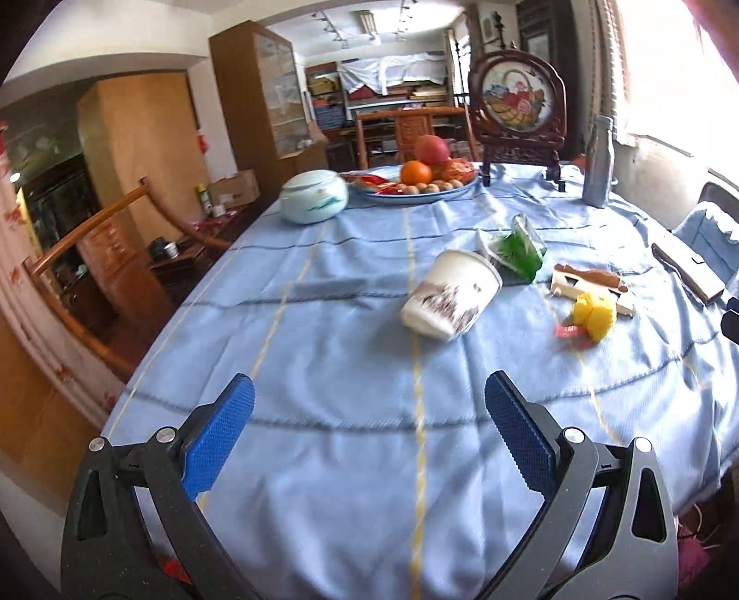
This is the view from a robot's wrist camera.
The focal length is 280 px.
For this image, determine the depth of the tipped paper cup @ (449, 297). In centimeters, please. 24.2 centimeters.
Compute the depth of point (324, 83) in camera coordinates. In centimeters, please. 371.1 centimeters.
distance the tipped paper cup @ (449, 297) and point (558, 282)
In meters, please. 0.161 meters.
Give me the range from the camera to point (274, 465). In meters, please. 0.173 meters.
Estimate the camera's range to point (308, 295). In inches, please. 13.3 inches.
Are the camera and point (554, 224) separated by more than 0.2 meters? Yes.
